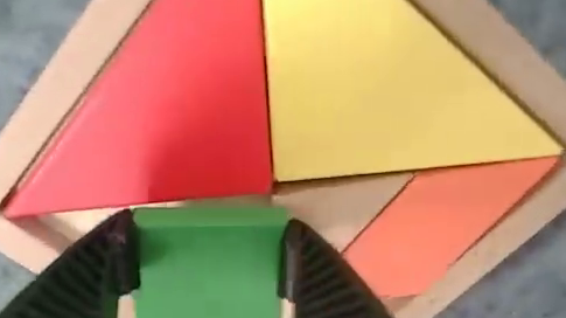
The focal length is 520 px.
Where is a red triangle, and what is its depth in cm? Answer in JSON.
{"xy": [180, 115], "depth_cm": 12.2}
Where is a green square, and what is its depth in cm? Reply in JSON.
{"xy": [207, 290], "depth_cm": 12.5}
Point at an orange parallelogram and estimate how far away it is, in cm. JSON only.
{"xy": [438, 220], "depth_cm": 13.4}
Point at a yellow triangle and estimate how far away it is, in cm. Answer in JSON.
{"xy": [368, 68], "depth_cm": 11.6}
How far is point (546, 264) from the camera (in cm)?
14.7
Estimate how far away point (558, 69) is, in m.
0.127
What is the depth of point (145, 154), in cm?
12.6
